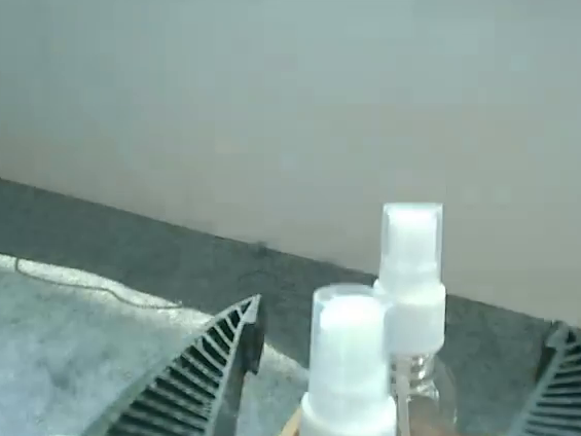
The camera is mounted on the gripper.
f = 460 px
Measured from the camera, the closer of pixel (115, 360) and the plain pale wall at pixel (277, 96) is pixel (115, 360).
In this image, the depth of pixel (498, 69) is roughly 0.267 m.
From the viewpoint of this photo, pixel (104, 290) is 0.345 m away.
The distance from the camera to pixel (560, 399) is 0.084 m.
Pixel (284, 65) appears at a camera distance of 0.325 m.
